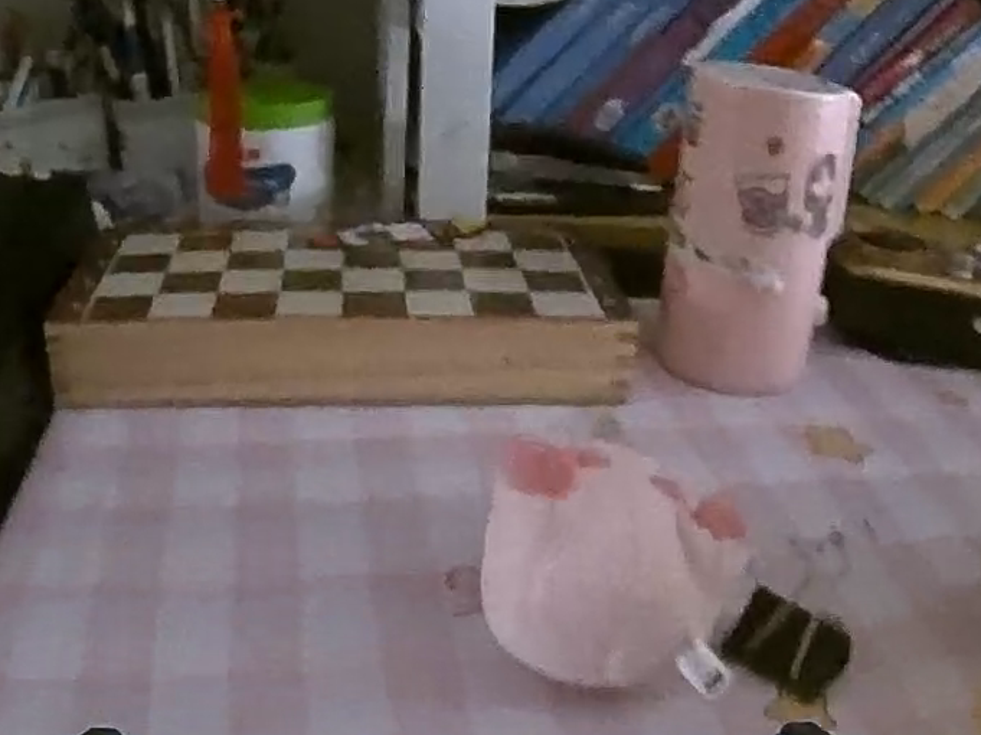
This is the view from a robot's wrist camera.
[request] Imagine someone sliding the black binder clip over to the pink plush toy. Right or left, in the image?
[reply] left
[request] Is the pink plush toy less broad than 60 mm? True or false?
[reply] False
